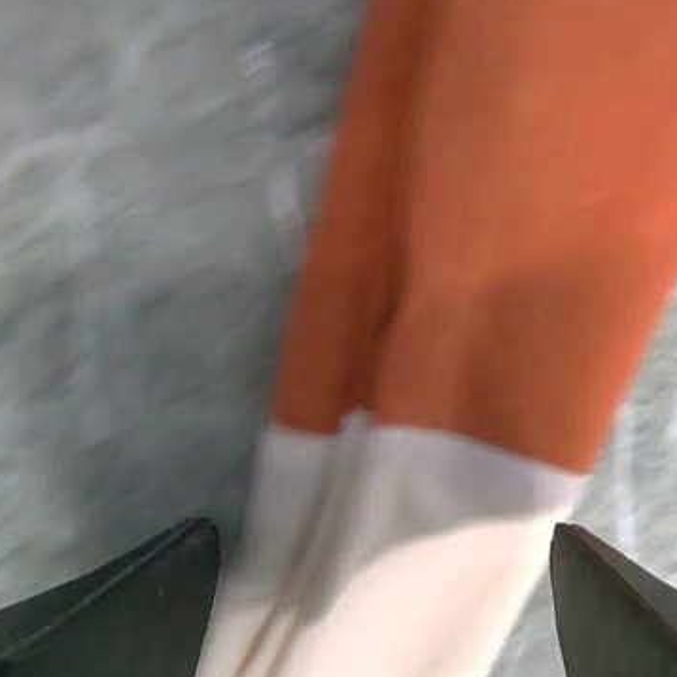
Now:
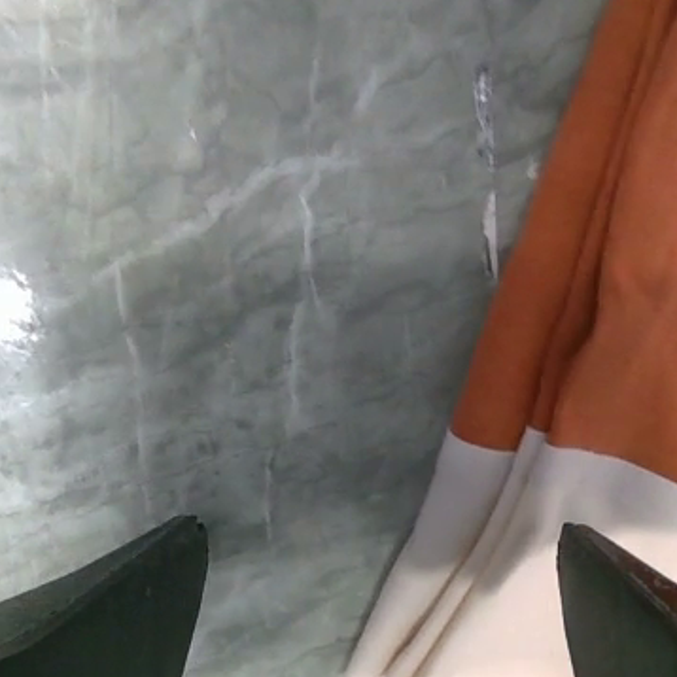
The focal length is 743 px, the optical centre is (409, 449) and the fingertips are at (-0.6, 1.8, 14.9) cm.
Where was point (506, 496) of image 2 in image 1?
[335, 483]
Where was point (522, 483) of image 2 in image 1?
[350, 467]
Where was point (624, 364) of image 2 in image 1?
[436, 337]
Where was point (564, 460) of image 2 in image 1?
[389, 440]
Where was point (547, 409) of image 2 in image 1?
[365, 389]
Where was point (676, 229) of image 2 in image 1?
[467, 203]
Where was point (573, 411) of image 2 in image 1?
[392, 389]
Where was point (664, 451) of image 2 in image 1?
[488, 421]
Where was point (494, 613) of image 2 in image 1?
[341, 607]
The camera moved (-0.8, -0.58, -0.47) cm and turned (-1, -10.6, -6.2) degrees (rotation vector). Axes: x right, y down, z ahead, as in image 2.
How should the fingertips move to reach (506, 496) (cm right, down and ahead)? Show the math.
Same point in image 1: (335, 483)
Lens distortion: small
Without the rotation = (335, 483) rotated by (1, 10.6, 6.2) degrees = (470, 469)
Parallax in x = 470 - 506 = -36 px
Pixels from centre = 470 - 409 = 61 px
Depth = (focal length * move right - pixels from centre * move ahead) / parallax = (743 * (-0.8) - 61 * (-0.47)) / (-36) = (-594.4 - (-28.67)) / (-36) = -565.73 / (-36) = 15.7 cm
Right of the camera = (x - centre x) * depth / focal length = (506 - 409) * 15.7 / 743 = 2.0 cm
Down from the camera = (y - centre y) * depth / focal length = (496 - 449) * 15.7 / 743 = 1.0 cm
From the fingertips = (right, down, depth) - fingertips = (2.0, 1.0, 15.7) - (-0.6, 1.8, 14.9) = (2.6, -0.8, 0.8) cm
Is that point where the fingertips would close? maybe
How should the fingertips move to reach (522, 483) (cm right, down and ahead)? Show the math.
Same point in image 1: (350, 467)
Lens distortion: small
Without the rotation = (350, 467) rotated by (1, 10.6, 6.2) degrees = (487, 455)
Parallax in x = 487 - 522 = -35 px
Pixels from centre = 487 - 409 = 78 px
Depth = (focal length * move right - pixels from centre * move ahead) / parallax = (743 * (-0.8) - 78 * (-0.47)) / (-35) = (-594.4 - (-36.66)) / (-35) = -557.74 / (-35) = 15.9 cm
Right of the camera = (x - centre x) * depth / focal length = (522 - 409) * 15.9 / 743 = 2.4 cm
Down from the camera = (y - centre y) * depth / focal length = (483 - 449) * 15.9 / 743 = 0.7 cm
From the fingertips = (right, down, depth) - fingertips = (2.4, 0.7, 15.9) - (-0.6, 1.8, 14.9) = (3.0, -1.1, 1.0) cm
Is that point where the fingertips would close? maybe
